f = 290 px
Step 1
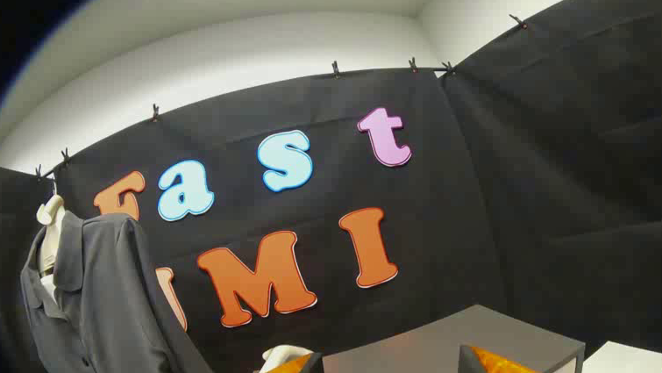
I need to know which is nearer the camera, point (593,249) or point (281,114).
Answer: point (593,249)
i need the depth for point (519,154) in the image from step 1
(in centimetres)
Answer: 98.5 centimetres
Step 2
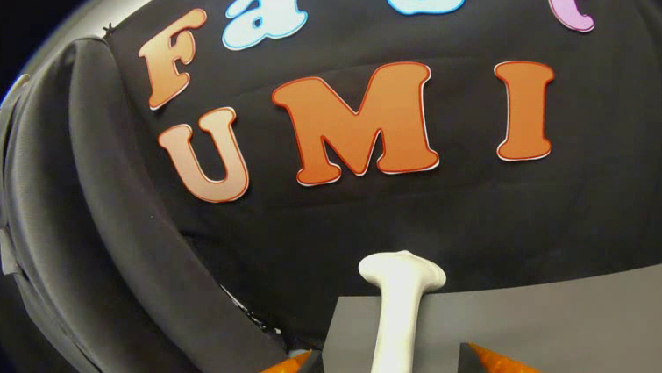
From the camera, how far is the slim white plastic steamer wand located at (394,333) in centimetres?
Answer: 23.4 centimetres
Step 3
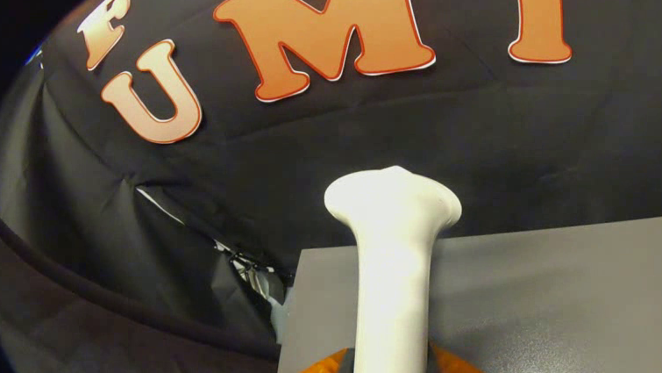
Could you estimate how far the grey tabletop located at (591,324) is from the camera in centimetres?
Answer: 11.0 centimetres
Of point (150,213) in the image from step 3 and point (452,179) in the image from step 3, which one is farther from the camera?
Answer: point (150,213) in the image from step 3
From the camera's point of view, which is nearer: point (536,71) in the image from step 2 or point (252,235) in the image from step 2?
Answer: point (536,71) in the image from step 2
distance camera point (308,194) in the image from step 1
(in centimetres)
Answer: 108.5 centimetres
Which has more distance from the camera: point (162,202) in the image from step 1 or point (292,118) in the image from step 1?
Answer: point (292,118) in the image from step 1
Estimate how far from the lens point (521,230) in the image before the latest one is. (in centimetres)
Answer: 74.7 centimetres
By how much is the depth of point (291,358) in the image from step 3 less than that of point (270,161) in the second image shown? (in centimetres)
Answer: 57.9 centimetres
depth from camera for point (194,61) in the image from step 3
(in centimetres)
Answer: 52.2 centimetres
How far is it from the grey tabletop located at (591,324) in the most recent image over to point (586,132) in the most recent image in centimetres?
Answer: 74.0 centimetres
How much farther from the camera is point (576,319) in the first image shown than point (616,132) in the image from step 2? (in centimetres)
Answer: 14.6 centimetres
